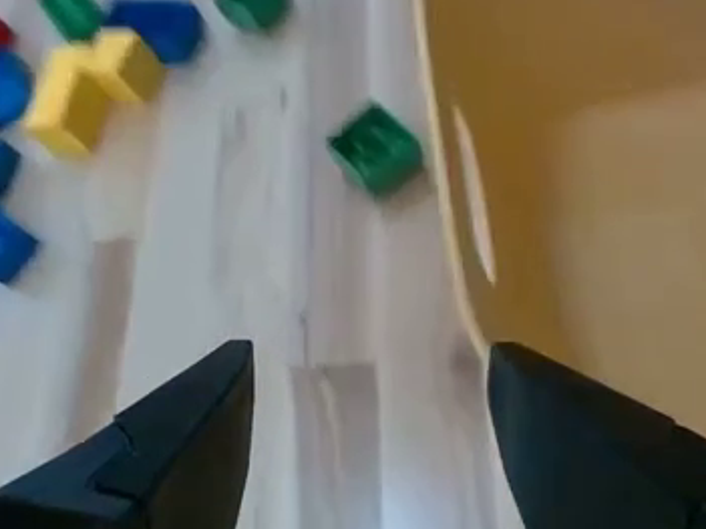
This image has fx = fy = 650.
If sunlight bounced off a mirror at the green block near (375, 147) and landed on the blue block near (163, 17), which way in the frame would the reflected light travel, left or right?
left
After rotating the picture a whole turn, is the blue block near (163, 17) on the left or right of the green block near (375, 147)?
left
